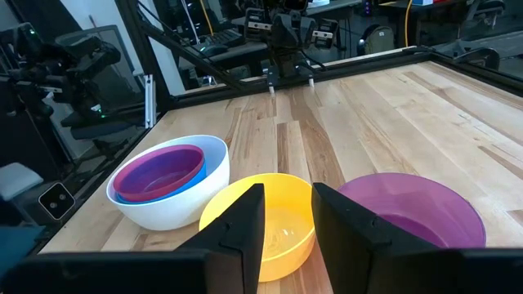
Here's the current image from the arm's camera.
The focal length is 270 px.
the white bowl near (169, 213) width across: 5.2in.
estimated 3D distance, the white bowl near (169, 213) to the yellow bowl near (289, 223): 5.3in.
